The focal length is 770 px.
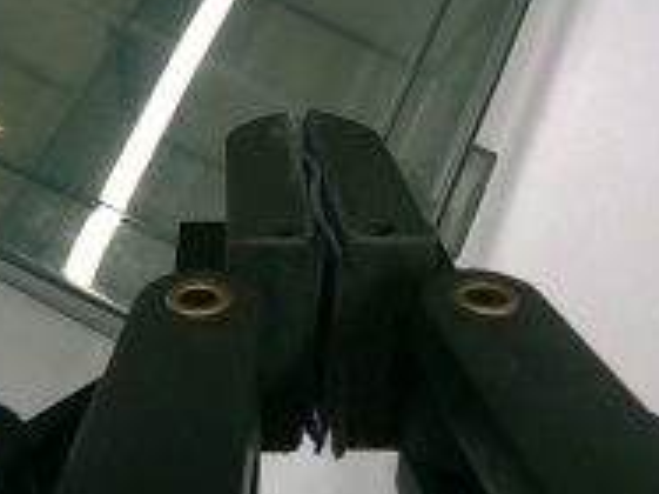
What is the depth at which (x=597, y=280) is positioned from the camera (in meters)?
0.193

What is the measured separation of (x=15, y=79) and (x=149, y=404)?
9.1 centimetres

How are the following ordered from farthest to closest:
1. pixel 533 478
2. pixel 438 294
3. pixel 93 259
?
pixel 93 259 → pixel 438 294 → pixel 533 478

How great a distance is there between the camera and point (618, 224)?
0.198 meters

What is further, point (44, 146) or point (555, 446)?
point (44, 146)

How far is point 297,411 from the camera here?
0.089 meters

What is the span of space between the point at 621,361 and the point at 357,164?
0.115 meters

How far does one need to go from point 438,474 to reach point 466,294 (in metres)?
0.019

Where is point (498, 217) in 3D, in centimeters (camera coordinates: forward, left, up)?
(19.2, -4.0, 0.8)

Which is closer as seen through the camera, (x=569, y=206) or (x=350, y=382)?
(x=350, y=382)

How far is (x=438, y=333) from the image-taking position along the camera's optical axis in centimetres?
7.6

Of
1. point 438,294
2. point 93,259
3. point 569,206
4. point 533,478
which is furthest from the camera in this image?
point 569,206

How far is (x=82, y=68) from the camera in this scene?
0.135 m

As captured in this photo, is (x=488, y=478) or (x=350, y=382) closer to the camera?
(x=488, y=478)

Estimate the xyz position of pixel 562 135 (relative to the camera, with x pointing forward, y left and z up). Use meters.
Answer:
(0.202, -0.059, 0.029)

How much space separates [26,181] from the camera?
12.6 centimetres

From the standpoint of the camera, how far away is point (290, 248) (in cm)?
8.5

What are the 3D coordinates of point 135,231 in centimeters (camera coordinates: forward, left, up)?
(12.9, 3.3, 0.3)

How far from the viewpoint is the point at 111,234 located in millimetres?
127

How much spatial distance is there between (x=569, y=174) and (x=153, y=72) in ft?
0.365

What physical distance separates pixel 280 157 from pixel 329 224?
0.016 metres

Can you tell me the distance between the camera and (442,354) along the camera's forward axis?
75 millimetres
